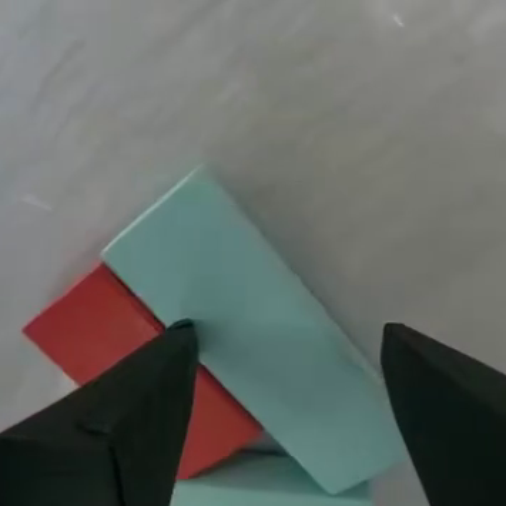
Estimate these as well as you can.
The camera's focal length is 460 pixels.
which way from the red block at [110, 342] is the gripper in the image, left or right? Right.
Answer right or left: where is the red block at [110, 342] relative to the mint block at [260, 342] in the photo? Left.
